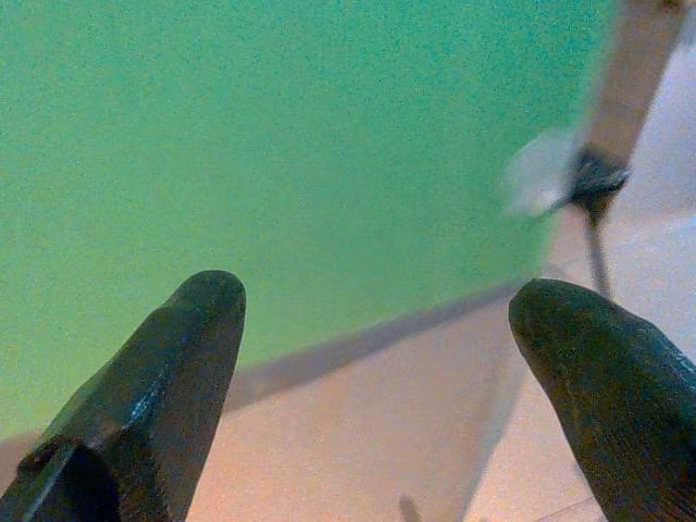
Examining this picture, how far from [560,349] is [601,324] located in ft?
0.033

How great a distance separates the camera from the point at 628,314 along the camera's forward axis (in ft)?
0.256

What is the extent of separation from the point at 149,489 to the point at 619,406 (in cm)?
7.0

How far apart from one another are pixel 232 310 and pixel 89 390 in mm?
28

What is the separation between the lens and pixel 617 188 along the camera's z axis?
0.870 m

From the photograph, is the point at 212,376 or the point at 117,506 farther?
the point at 212,376

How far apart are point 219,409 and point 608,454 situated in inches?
2.74

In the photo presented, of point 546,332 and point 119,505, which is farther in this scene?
point 546,332

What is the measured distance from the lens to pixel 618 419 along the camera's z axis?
0.220ft

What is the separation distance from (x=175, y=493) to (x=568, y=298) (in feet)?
0.255

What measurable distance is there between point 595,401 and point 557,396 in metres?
0.012

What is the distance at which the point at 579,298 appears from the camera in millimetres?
86

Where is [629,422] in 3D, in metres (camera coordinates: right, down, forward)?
(0.041, 0.024, 0.065)

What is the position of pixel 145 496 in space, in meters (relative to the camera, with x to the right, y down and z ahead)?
(-0.029, 0.033, 0.062)

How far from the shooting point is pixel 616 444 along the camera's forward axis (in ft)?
0.220

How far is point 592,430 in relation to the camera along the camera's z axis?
2.87 inches

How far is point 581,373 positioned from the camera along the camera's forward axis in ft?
0.252

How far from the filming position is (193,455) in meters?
0.074

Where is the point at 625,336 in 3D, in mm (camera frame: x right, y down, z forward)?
(44, 12, 71)

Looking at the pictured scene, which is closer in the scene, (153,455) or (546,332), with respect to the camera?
(153,455)

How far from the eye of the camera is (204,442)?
0.261 ft
